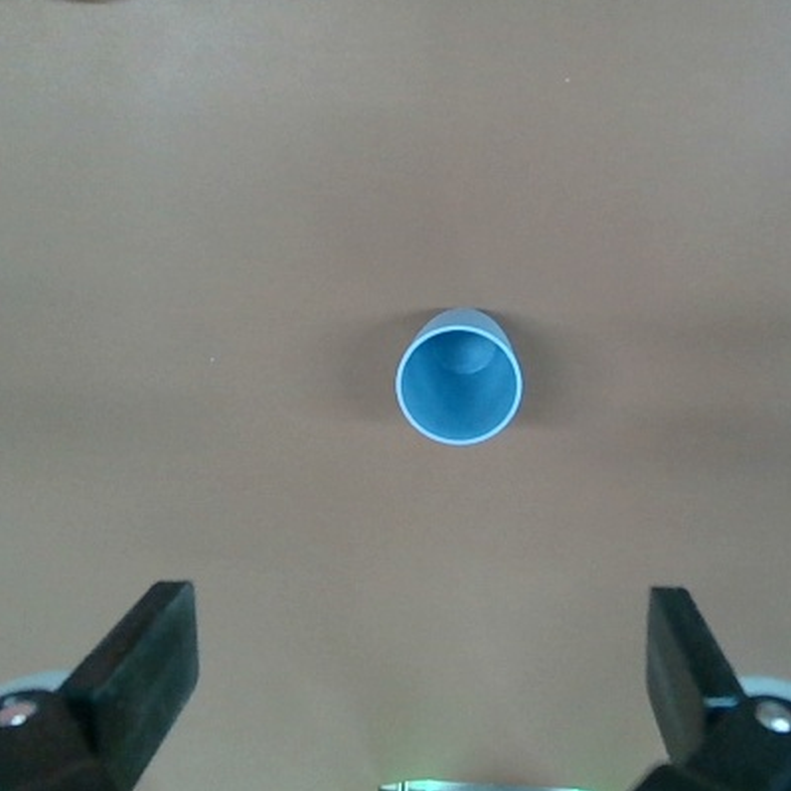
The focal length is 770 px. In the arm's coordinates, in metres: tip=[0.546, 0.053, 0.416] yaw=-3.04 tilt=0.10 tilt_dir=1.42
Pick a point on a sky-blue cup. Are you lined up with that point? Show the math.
Sky-blue cup: pixel (460, 380)
Spot straight below the gripper: (473, 284)
Gap right in the picture ≈ -0.011 m
Gap up in the picture ≈ -0.070 m
Picture right, in the arm's axes = (cos(yaw), sin(yaw)) = (cos(-3.04), sin(-3.04)) = (-0.995, -0.101)
Picture up, in the arm's axes = (-sin(yaw), cos(yaw)) = (0.101, -0.995)
Move = gap right · picture right + gap up · picture up = -0.011 · (-0.995, -0.101) + (-0.070) · (0.101, -0.995) = (0.004, 0.071) m
Target = tip + move = (0.546, 0.053) + (0.004, 0.071) = (0.550, 0.124) m
Distance to move = √(0.004² + 0.071²) = 0.071 m
Lined up (within 0.02 m)? 0.071 ≥ 0.02, so no
